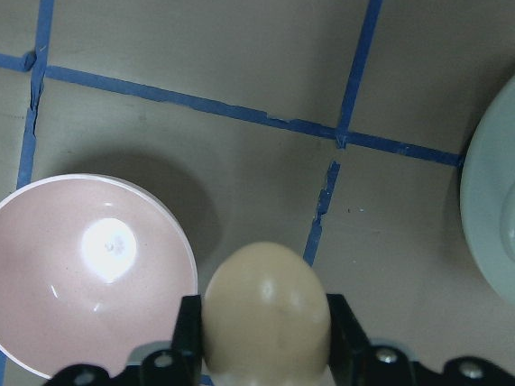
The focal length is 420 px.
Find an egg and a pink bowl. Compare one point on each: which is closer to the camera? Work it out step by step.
Egg: pixel (265, 307), depth ≈ 13.0 cm
Pink bowl: pixel (83, 268), depth ≈ 33.9 cm
Depths: 13.0 < 33.9
Answer: egg
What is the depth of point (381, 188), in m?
0.346
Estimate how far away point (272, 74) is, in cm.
32.3
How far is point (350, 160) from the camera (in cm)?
34.0
